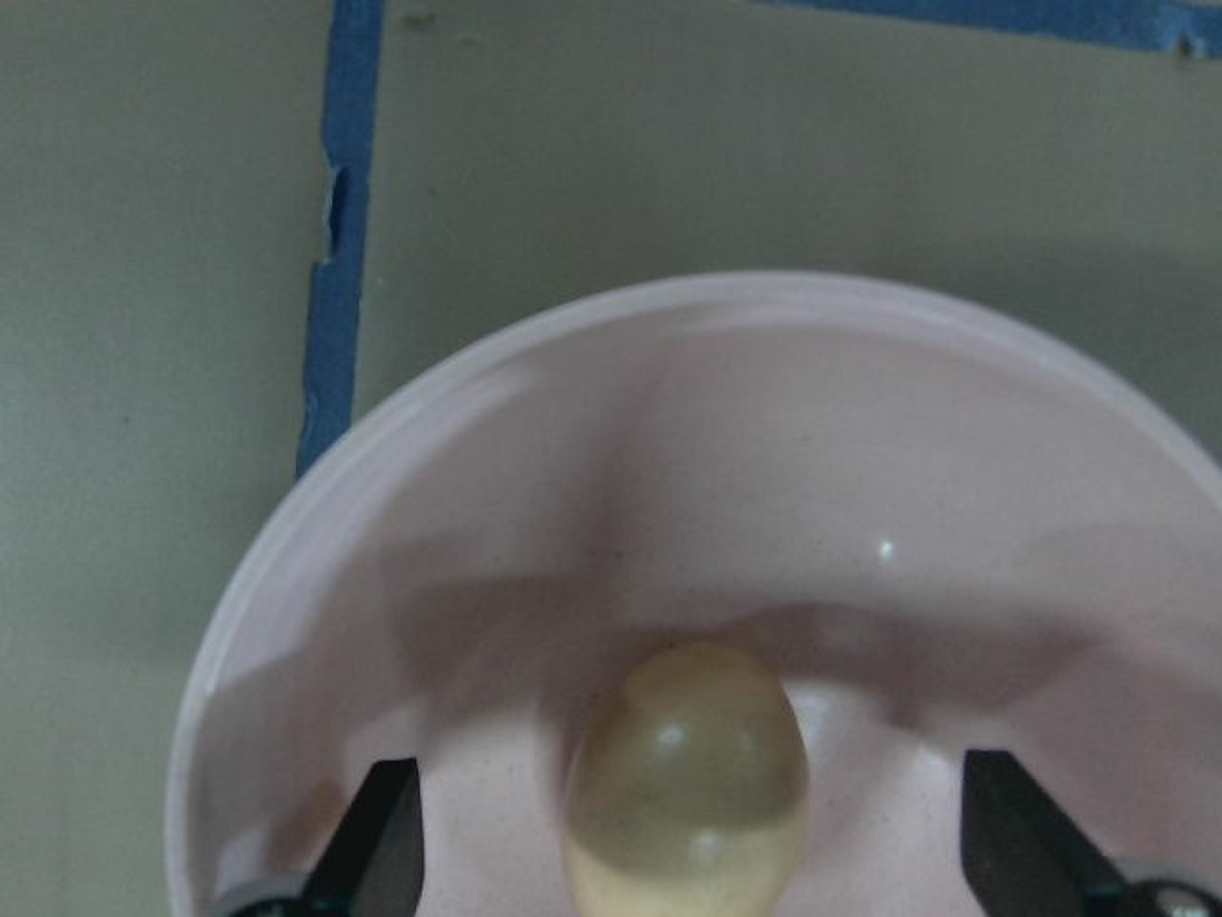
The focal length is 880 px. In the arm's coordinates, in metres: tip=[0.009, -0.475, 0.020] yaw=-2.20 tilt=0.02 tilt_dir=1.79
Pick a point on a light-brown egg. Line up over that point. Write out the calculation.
Light-brown egg: at (688, 772)
Spot straight below the gripper: (684, 778)
Gap right in the picture ≈ 0.000 m
Gap up in the picture ≈ 0.007 m
Picture right, in the arm's axes = (cos(yaw), sin(yaw)) = (cos(-2.20), sin(-2.20)) = (-0.589, -0.808)
Picture up, in the arm's axes = (-sin(yaw), cos(yaw)) = (0.808, -0.589)
Move = gap right × picture right + gap up × picture up = 0.000 × (-0.589, -0.808) + 0.007 × (0.808, -0.589) = (0.006, -0.004) m
New position = tip + move = (0.009, -0.475) + (0.006, -0.004) = (0.015, -0.479) m
Length of the move = √(0.006² + (-0.004)²) = 0.007 m
Lined up before moving (within 0.02 m)? 0.007 < 0.02, so yes
